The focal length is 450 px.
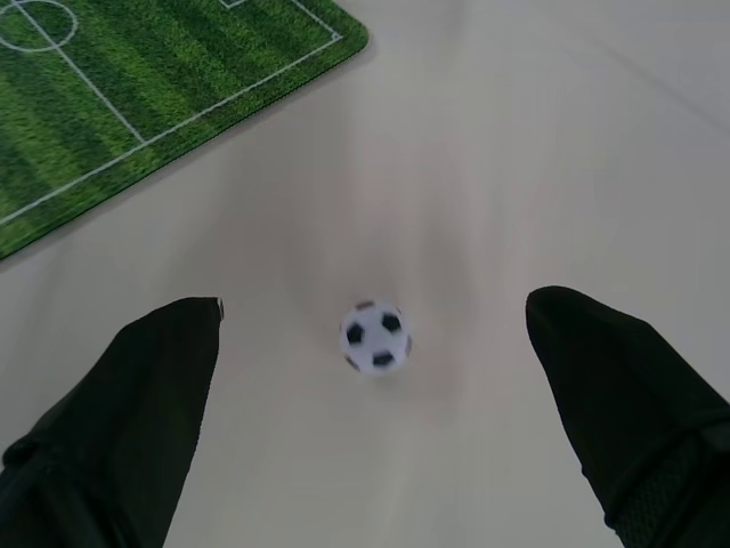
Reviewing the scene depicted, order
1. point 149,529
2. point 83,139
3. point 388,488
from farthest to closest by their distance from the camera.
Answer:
1. point 83,139
2. point 388,488
3. point 149,529

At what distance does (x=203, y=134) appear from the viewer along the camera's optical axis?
0.649 feet

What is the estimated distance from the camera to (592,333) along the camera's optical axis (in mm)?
76

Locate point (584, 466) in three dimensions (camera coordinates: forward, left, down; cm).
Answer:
(7.8, -4.0, 3.4)

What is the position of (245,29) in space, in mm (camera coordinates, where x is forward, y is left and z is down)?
(231, 58, -126)

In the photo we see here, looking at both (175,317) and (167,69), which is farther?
(167,69)

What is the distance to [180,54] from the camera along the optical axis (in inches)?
8.66

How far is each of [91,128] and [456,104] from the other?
0.17 metres

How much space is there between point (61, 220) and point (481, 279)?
16.5cm

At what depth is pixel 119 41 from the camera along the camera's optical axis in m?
0.22

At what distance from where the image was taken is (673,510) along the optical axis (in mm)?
60

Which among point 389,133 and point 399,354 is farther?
point 389,133

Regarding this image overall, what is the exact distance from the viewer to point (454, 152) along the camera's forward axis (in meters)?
0.20

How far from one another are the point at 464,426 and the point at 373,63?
17.8 cm

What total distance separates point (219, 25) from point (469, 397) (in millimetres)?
217

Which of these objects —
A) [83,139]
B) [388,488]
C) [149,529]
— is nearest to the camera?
[149,529]

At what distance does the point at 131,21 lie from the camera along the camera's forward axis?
8.97 inches

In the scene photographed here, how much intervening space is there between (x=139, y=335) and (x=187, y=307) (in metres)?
0.01

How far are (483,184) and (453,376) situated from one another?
88 mm

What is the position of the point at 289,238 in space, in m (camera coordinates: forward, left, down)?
(0.177, 0.027, -0.014)

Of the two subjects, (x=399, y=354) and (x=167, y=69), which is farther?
(x=167, y=69)

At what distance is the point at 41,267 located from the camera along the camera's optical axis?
0.16 m

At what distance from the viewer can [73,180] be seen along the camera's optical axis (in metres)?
0.18
